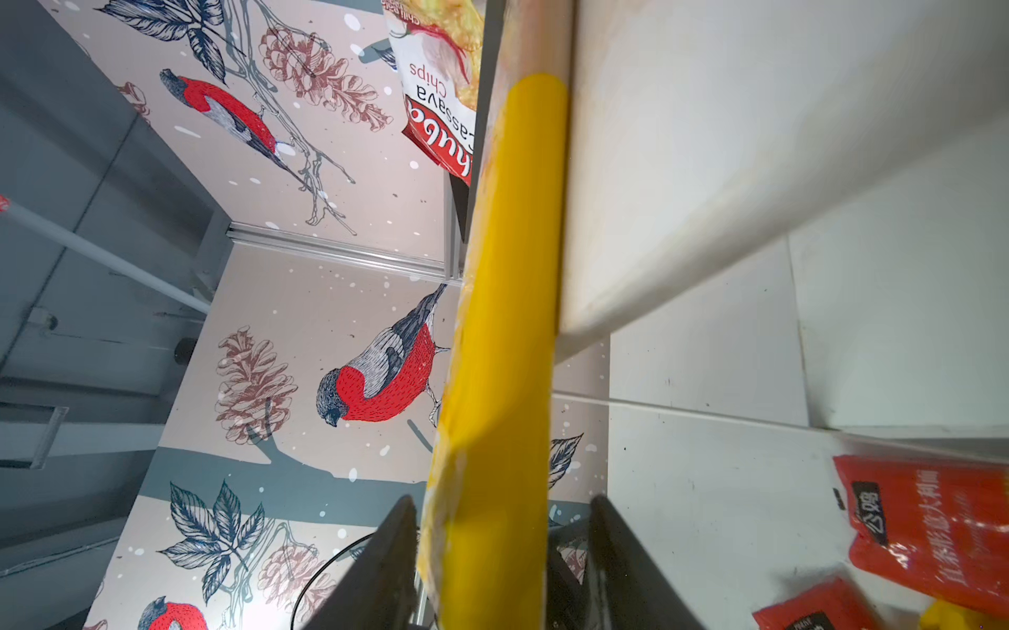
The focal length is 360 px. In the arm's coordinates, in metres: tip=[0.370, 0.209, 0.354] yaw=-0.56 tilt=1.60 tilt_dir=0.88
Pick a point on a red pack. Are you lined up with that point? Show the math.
Red pack: at (905, 526)
Spot straight below the gripper: (498, 511)
Offset right in the image ≈ -0.059 m, after correcting for the viewing angle (in raw pixels, the point is right of the landing spot)
Offset up in the image ≈ 0.112 m, after correcting for the viewing angle (in raw pixels, the point is below the landing spot)
Image right, in the arm's axes = (cos(yaw), sin(yaw)) = (cos(-0.56), sin(-0.56)) = (0.847, -0.531)
Image up, in the arm's axes = (-sin(yaw), cos(yaw)) = (0.531, 0.847)
Move = offset right × image right + offset up × image up = -0.059 × (0.847, -0.531) + 0.112 × (0.531, 0.847) = (0.009, 0.126) m
Target = tip + move = (0.370, 0.209) + (0.009, 0.126) = (0.379, 0.335) m
Distance to move = √(0.009² + 0.126²) = 0.126 m
Lined up (within 0.02 m)? 0.126 ≥ 0.02, so no
